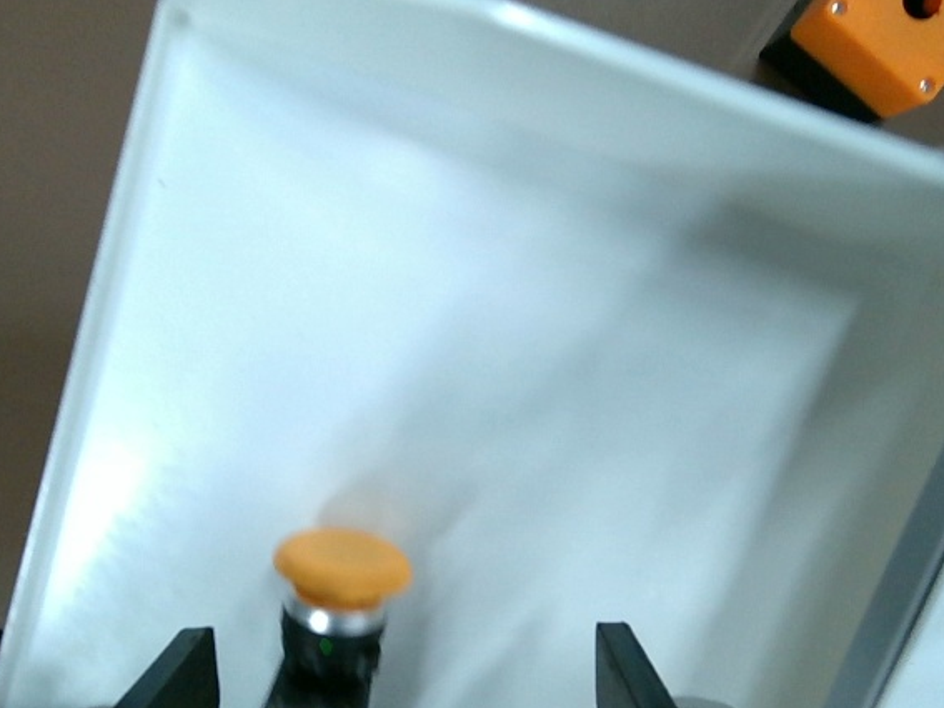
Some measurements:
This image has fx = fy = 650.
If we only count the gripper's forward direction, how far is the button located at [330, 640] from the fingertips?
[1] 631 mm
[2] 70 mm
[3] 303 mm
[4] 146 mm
2

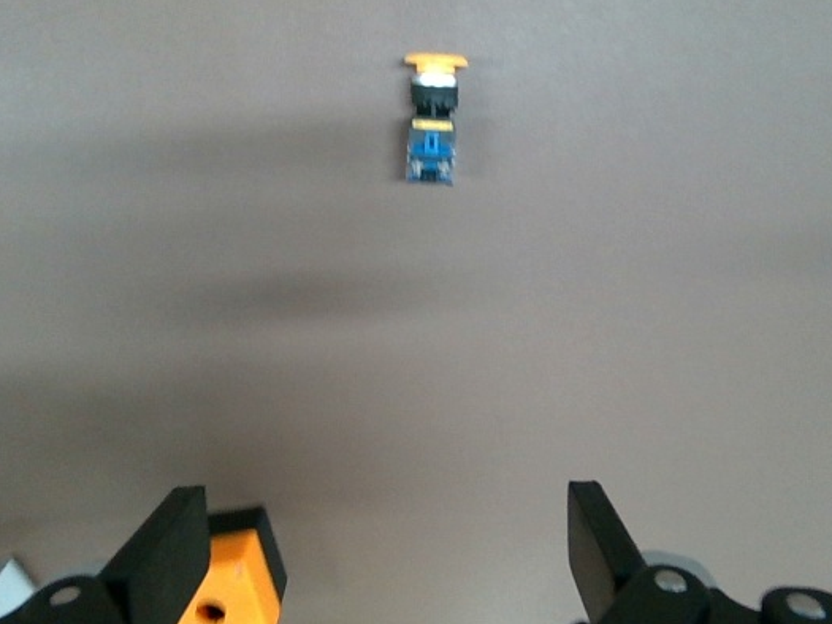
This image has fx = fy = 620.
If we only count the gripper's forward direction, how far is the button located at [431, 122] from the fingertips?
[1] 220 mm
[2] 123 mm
1

